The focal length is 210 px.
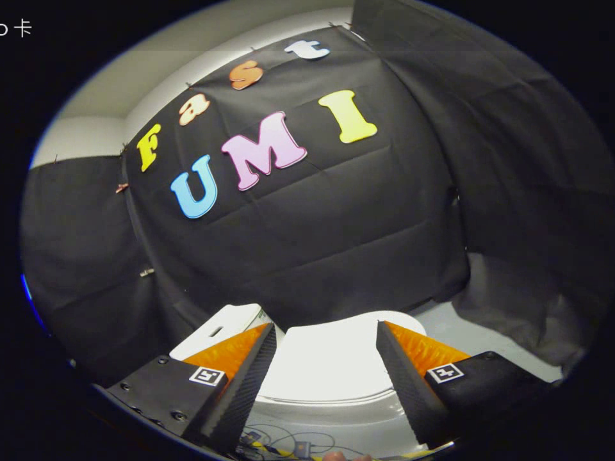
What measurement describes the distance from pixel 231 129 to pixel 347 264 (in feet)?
3.133

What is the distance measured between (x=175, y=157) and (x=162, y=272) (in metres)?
0.848

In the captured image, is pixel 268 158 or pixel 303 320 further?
pixel 303 320

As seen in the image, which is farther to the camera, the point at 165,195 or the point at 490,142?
the point at 165,195

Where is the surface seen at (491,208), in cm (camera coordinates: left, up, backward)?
(-72.7, 11.4, -60.0)

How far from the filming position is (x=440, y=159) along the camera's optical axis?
0.733m

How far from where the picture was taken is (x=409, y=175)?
0.769 meters

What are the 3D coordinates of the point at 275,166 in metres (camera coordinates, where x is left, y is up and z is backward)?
(0.144, 0.322, -0.884)

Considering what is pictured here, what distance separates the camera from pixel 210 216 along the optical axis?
39.23 inches

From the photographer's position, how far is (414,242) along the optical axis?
32.28 inches

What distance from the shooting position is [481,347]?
19.05 inches

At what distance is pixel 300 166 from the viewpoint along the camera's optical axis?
2.820 ft

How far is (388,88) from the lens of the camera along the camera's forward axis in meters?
0.706

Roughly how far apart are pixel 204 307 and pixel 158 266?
0.459 meters

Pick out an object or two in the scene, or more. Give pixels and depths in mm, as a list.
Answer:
- white toilet lid [325,365]: 433 mm

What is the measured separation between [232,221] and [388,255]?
2.426 ft

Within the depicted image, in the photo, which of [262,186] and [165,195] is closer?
[262,186]

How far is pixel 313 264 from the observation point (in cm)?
92.3
